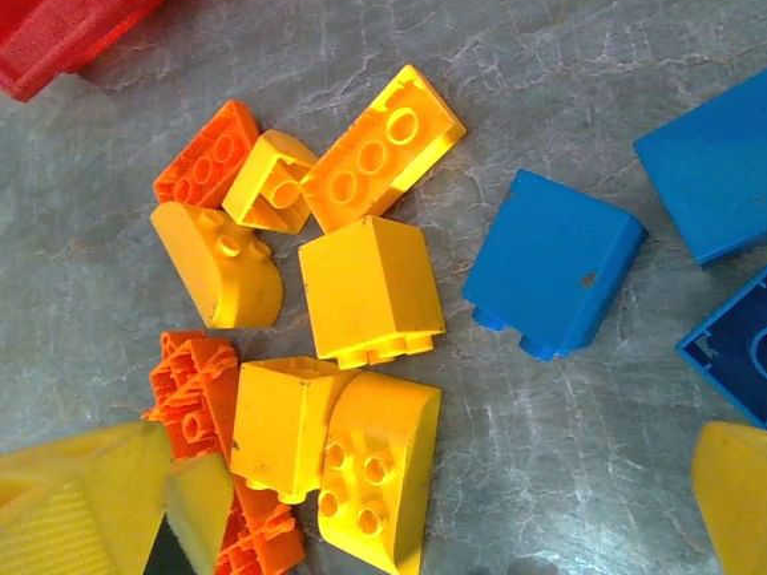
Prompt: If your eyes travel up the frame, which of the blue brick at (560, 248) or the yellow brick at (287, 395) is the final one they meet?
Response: the blue brick

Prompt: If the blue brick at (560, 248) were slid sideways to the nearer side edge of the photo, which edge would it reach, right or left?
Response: right

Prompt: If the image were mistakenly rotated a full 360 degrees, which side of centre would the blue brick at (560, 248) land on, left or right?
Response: right

